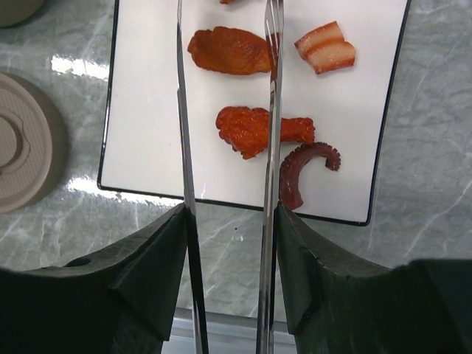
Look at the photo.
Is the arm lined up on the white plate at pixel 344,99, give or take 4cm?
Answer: No.
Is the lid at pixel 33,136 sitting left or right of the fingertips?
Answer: left
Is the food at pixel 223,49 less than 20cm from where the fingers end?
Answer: Yes.
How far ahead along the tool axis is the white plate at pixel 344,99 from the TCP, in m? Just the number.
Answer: 0.108
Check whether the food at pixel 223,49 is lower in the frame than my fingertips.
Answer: No.
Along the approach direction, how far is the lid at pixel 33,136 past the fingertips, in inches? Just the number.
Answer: 3.4
